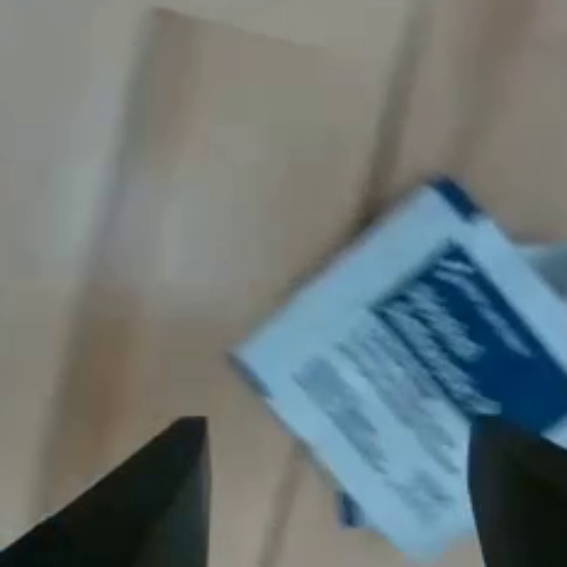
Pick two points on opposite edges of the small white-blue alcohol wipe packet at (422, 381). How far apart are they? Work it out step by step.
Real size ≈ 5.0 cm
Edges: (322, 465), (545, 281)
Size in pixels = √((545 - 322)² + (465 - 281)²) = 289 px
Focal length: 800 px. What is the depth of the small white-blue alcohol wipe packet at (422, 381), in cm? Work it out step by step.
Depth = focal length · real size / size in pixels = 800 · 5.0 / 289 = 13.8 cm
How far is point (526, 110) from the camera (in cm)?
13.7
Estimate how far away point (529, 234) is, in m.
0.139
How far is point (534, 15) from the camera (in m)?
0.135
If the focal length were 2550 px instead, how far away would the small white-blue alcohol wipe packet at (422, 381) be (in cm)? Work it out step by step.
Depth = focal length · real size / size in pixels = 2550 · 5.0 / 289 = 44.1 cm
